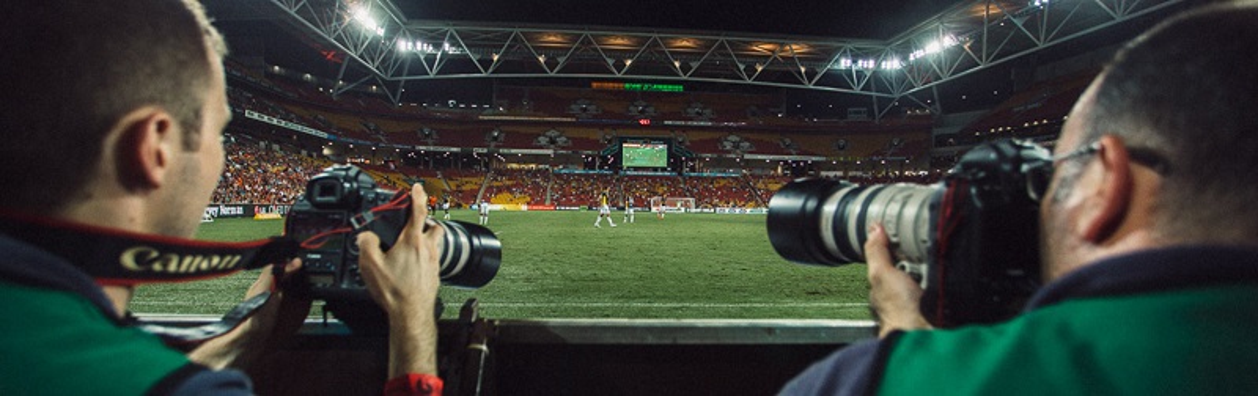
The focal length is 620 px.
depth reading for the glasses:
59 centimeters
